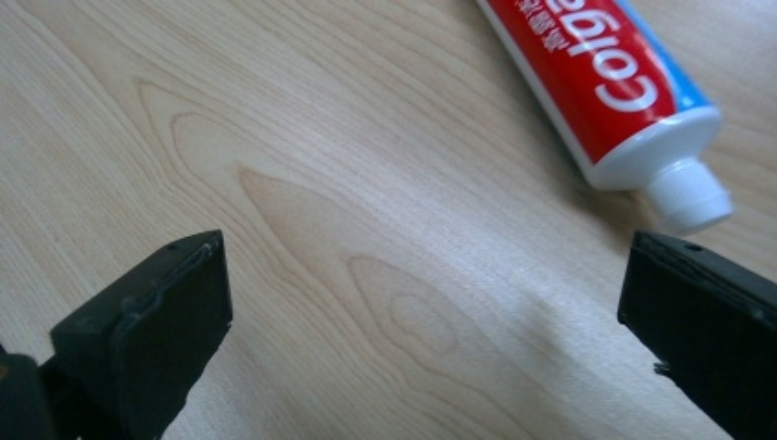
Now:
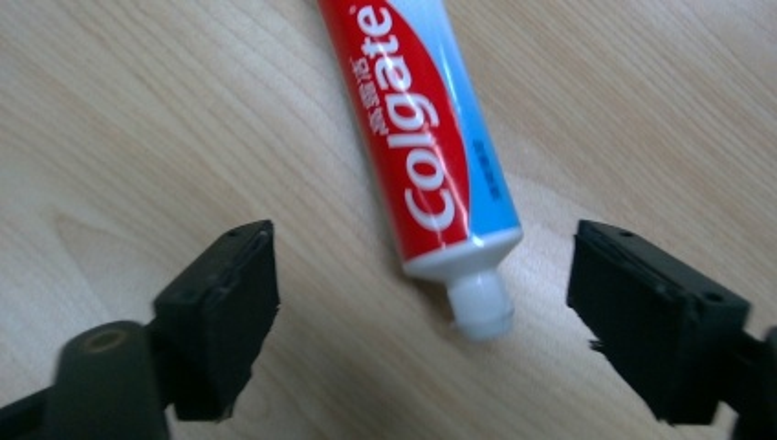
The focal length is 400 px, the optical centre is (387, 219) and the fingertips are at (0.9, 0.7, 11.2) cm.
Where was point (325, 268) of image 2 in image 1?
[496, 200]
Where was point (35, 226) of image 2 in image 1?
[222, 179]
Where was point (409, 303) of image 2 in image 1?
[587, 229]
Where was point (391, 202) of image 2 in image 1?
[566, 116]
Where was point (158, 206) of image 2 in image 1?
[331, 156]
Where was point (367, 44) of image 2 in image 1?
out of view
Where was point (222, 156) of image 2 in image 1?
[387, 112]
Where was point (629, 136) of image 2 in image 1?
out of view
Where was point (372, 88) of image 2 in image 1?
[545, 15]
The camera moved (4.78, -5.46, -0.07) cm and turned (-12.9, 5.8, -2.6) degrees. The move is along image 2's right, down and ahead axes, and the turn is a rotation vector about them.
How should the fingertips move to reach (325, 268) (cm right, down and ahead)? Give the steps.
Match in image 1: (496, 200)
Lens distortion: small
Without the rotation = (496, 200) rotated by (12.9, -5.8, 2.6) degrees = (459, 113)
Parallax in y = 113 - 268 = -155 px
Pixels from centre = 113 - 219 = -106 px
Depth = (focal length * move down - pixels from centre * move ahead) / parallax = (400 * (-5.46) - (-106) * (-0.07)) / (-155) = (-2184 - 7.42) / (-155) = -2191.42 / (-155) = 14.1 cm
Right of the camera = (x - centre x) * depth / focal length = (325 - 387) * 14.1 / 400 = -2.2 cm
Down from the camera = (y - centre y) * depth / focal length = (268 - 219) * 14.1 / 400 = 1.7 cm
From the fingertips = (right, down, depth) - fingertips = (-2.2, 1.7, 14.1) - (0.9, 0.7, 11.2) = (-3.1, 1.0, 2.9) cm
Between the fingers? no
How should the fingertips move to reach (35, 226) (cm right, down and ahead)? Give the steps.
Match in image 1: (222, 179)
Lens distortion: small
Without the rotation = (222, 179) rotated by (12.9, -5.8, 2.6) degrees = (166, 70)
Parallax in y = 70 - 226 = -156 px
Pixels from centre = 70 - 219 = -149 px
Depth = (focal length * move down - pixels from centre * move ahead) / parallax = (400 * (-5.46) - (-149) * (-0.07)) / (-156) = (-2184 - 10.43) / (-156) = -2194.43 / (-156) = 14.1 cm
Right of the camera: about -12.6 cm
Down from the camera: about 0.2 cm
From the fingertips = (right, down, depth) - fingertips = (-12.6, 0.2, 14.1) - (0.9, 0.7, 11.2) = (-13.5, -0.5, 2.9) cm
Between the fingers? no
